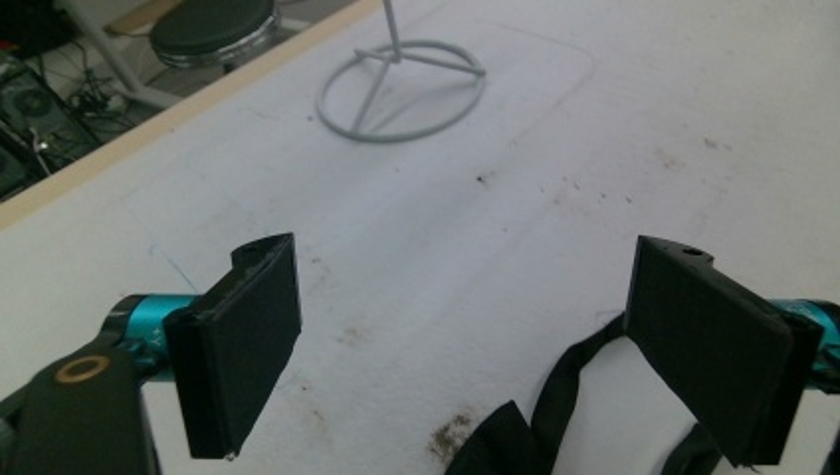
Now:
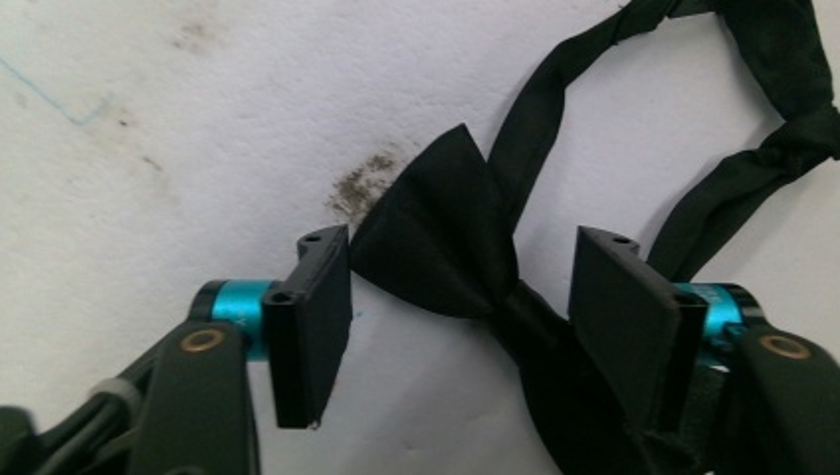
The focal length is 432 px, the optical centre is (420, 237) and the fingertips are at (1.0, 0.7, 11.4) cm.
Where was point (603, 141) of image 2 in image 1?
[609, 409]
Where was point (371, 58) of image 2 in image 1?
[454, 350]
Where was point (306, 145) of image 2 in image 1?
[413, 406]
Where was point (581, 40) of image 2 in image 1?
[584, 344]
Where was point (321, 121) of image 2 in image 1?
[424, 391]
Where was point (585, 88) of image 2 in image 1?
[592, 371]
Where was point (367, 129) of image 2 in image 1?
[453, 396]
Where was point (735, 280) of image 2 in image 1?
out of view
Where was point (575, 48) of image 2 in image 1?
[581, 349]
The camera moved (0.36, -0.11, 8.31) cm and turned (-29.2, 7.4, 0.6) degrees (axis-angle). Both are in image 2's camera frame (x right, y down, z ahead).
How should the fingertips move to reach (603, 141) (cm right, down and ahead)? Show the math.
Same point in image 1: (609, 409)
Lens distortion: small
Without the rotation = (609, 409) rotated by (29.2, -7.4, -0.6) degrees = (536, 176)
Parallax in x = 536 - 603 = -67 px
Pixels from centre = 536 - 420 = 116 px
Depth = (focal length × move right - pixels from centre × move ahead) / parallax = (432 × 0.36 - 116 × 8.31) / (-67) = (155.52 - 963.96) / (-67) = -808.44 / (-67) = 12.1 cm
Right of the camera = (x - centre x) × depth / focal length = (603 - 420) × 12.1 / 432 = 5.1 cm
Down from the camera = (y - centre y) × depth / focal length = (141 - 237) × 12.1 / 432 = -2.7 cm
From the fingertips = (right, down, depth) - fingertips = (5.1, -2.7, 12.1) - (1.0, 0.7, 11.4) = (4.1, -3.4, 0.7) cm
Is that point where the fingertips would close? no
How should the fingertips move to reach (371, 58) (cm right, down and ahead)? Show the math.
Same point in image 1: (454, 350)
Lens distortion: small
Without the rotation = (454, 350) rotated by (29.2, -7.4, -0.6) degrees = (397, 125)
Parallax in y = 125 - 58 = 67 px
Pixels from centre = 125 - 237 = -112 px
Depth = (focal length × move down - pixels from centre × move ahead) / parallax = (432 × (-0.11) - (-112) × 8.31) / 67 = (-47.52 - (-930.72)) / 67 = 883.2 / 67 = 13.2 cm
Right of the camera = (x - centre x) × depth / focal length = (371 - 420) × 13.2 / 432 = -1.5 cm
Down from the camera = (y - centre y) × depth / focal length = (58 - 237) × 13.2 / 432 = -5.5 cm
From the fingertips = (right, down, depth) - fingertips = (-1.5, -5.5, 13.2) - (1.0, 0.7, 11.4) = (-2.5, -6.2, 1.8) cm
Is that point where the fingertips would close? no
